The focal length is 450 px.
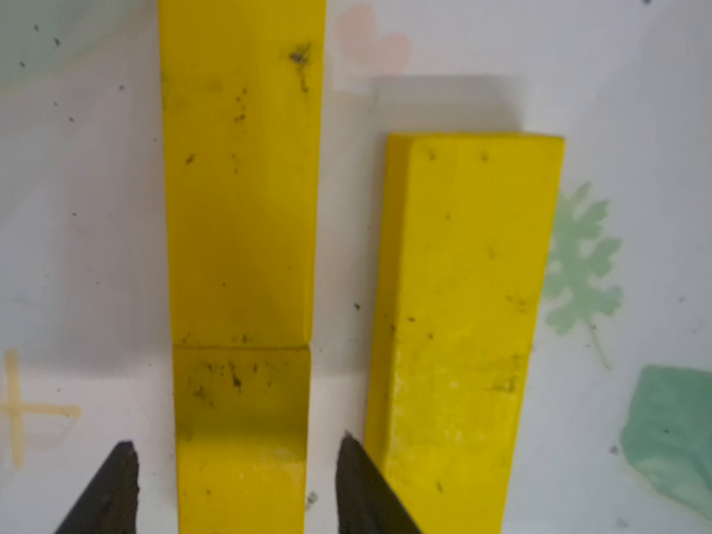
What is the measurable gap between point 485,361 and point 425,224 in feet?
0.106

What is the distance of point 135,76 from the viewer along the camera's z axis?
0.083 m

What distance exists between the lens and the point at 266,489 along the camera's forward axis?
106mm

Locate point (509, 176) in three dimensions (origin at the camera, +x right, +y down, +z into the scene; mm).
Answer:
(27, -17, 94)

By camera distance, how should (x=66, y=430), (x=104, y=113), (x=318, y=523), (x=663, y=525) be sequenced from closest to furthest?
(x=104, y=113)
(x=66, y=430)
(x=318, y=523)
(x=663, y=525)

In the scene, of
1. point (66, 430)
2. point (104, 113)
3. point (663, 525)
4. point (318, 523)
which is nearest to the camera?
point (104, 113)

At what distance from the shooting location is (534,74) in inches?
4.08

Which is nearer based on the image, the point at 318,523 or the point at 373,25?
the point at 373,25

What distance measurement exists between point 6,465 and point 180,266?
79 mm

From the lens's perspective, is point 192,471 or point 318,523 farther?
point 318,523

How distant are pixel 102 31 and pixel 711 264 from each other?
14.6cm

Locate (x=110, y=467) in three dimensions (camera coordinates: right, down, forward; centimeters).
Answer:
(-4.6, 3.6, 8.0)

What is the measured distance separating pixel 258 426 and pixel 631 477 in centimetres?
10.3

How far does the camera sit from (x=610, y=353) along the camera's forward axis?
13.2cm

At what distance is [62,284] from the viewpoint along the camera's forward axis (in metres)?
0.094

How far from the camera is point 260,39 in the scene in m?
0.074

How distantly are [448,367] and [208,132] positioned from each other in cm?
6.8

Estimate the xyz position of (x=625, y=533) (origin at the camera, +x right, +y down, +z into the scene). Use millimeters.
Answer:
(69, 66, 153)

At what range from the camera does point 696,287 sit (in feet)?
0.426

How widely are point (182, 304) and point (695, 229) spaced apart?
11.6 cm

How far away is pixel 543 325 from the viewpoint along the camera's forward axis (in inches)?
4.92

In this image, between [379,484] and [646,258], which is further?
[646,258]

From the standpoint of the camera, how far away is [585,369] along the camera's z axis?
132 millimetres
